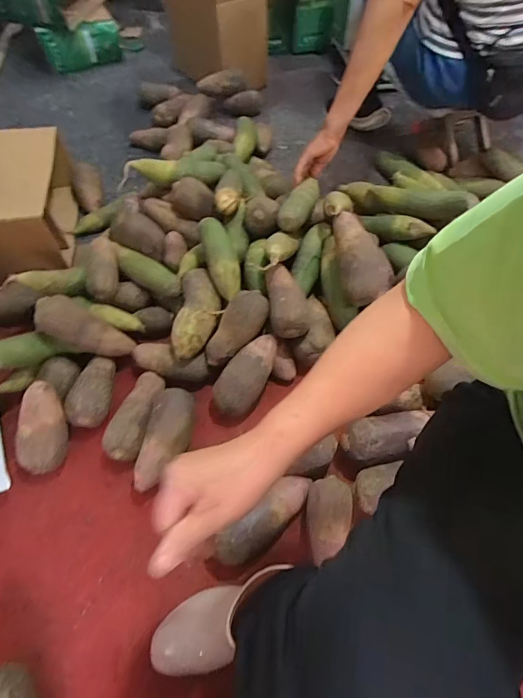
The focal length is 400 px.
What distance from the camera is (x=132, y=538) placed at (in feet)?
2.12

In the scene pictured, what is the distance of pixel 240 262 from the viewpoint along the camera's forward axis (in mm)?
789

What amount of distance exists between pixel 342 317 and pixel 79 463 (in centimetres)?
55.1

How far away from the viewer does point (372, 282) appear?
2.316 ft

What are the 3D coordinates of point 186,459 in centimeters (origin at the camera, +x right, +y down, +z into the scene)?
(-5.8, 8.6, 30.8)

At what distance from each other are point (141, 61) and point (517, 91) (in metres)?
1.35

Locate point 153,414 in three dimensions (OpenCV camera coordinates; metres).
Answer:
(-0.185, 0.111, 0.674)

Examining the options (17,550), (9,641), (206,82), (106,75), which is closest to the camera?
(9,641)

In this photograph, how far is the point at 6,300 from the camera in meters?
0.82

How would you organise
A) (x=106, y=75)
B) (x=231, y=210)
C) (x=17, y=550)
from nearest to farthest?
(x=17, y=550) → (x=231, y=210) → (x=106, y=75)

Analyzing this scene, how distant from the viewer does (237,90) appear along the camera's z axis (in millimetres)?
1257

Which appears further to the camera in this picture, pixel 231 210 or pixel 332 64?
pixel 332 64

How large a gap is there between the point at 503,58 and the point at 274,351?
764 millimetres

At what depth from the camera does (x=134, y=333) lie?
0.80m

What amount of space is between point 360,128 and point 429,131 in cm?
23.6

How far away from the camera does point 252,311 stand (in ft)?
2.40

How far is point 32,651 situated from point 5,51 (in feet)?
6.38

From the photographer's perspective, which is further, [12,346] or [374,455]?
[12,346]

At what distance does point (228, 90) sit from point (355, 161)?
1.507ft

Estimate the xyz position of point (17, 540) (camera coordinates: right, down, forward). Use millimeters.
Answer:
(-402, 315, 651)

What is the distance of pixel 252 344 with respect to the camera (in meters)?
0.70

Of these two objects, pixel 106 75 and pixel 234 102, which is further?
pixel 106 75

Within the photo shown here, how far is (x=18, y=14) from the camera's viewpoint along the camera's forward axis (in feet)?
4.41
